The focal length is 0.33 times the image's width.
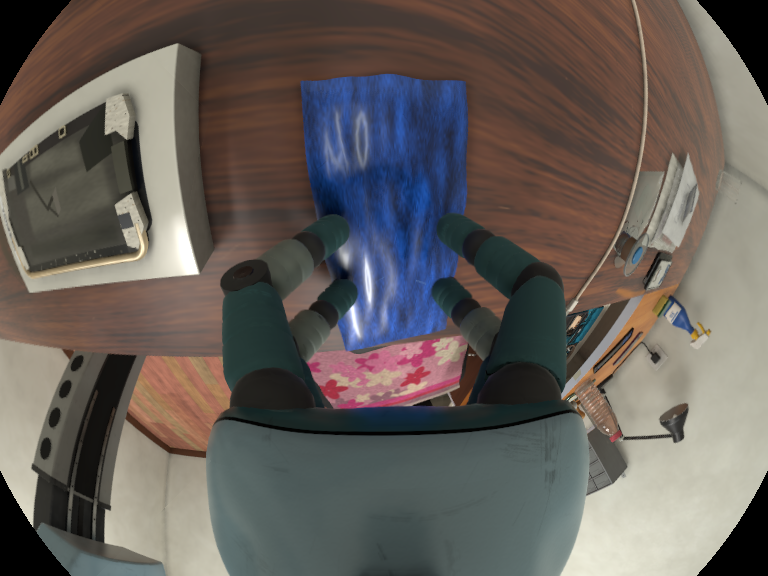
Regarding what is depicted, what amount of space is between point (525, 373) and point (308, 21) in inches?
5.62

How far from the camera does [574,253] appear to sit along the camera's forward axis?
18.8 centimetres

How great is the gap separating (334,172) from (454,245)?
0.06 metres

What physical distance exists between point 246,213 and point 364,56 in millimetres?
91

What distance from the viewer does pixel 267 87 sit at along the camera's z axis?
0.08 metres

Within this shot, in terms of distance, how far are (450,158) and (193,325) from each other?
7.31 inches

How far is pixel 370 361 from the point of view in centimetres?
63.0

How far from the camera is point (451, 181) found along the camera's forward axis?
0.12 metres

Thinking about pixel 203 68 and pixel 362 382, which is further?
pixel 362 382

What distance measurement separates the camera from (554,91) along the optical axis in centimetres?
9.8

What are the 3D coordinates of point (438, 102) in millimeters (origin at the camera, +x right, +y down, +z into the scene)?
(25, -87, 96)

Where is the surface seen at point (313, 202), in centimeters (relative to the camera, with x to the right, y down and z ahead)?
(-3.4, -4.1, 11.5)

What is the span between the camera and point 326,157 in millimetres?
102

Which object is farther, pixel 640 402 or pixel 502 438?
pixel 640 402

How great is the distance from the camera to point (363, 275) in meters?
0.15

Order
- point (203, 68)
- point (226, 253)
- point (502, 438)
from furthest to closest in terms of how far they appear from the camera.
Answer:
1. point (226, 253)
2. point (203, 68)
3. point (502, 438)

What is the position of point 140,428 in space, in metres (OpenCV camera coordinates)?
(-2.335, 1.347, 1.381)

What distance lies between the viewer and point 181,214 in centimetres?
7.8

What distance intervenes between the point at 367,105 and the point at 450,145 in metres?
0.04

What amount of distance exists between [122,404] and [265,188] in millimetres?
839

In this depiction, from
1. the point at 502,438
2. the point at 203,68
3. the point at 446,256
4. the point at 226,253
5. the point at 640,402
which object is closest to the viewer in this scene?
the point at 502,438

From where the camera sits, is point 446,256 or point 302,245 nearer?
point 302,245

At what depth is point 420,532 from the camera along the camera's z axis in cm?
2.0
